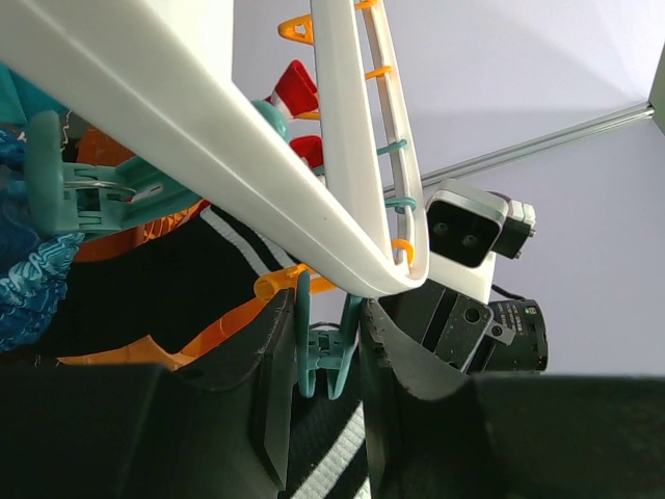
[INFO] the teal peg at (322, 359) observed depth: 141 mm
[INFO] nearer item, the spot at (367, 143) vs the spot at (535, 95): The spot at (367, 143)
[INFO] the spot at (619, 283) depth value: 882 mm
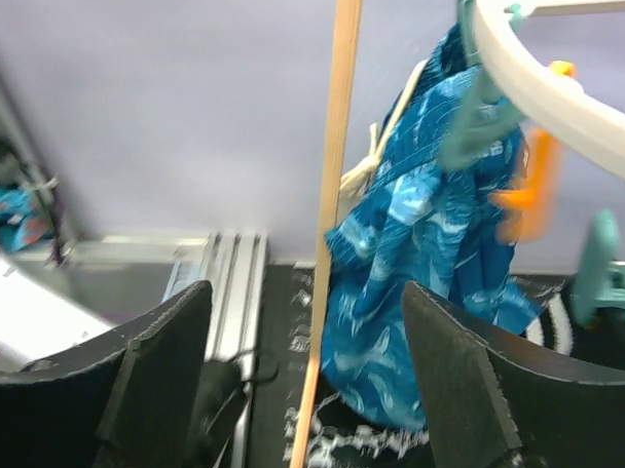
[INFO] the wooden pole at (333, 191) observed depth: 267 mm
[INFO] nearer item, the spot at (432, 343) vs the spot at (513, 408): The spot at (513, 408)
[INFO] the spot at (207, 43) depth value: 419 mm
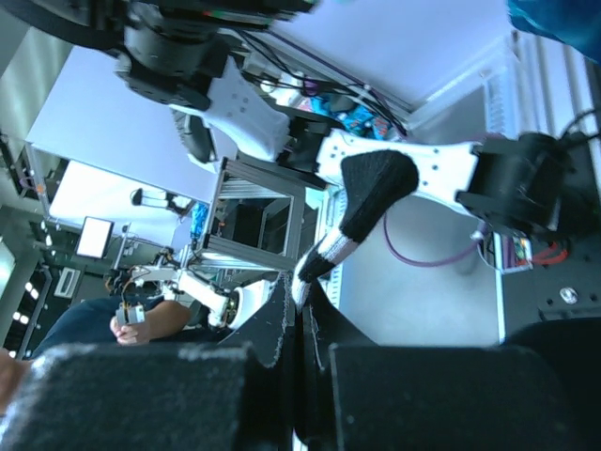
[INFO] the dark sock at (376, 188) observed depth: 97 mm
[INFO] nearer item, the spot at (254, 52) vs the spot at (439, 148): The spot at (439, 148)
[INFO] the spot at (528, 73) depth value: 491 mm
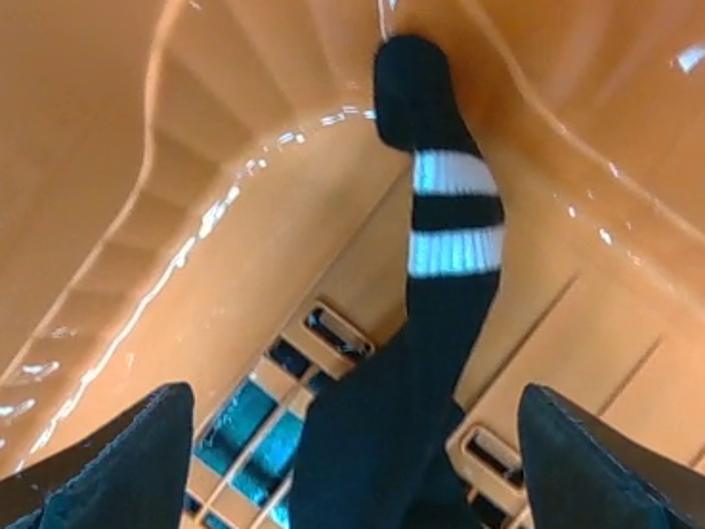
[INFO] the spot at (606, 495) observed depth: 94 mm
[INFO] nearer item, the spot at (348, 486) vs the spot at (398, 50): The spot at (398, 50)
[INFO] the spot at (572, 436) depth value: 111 mm
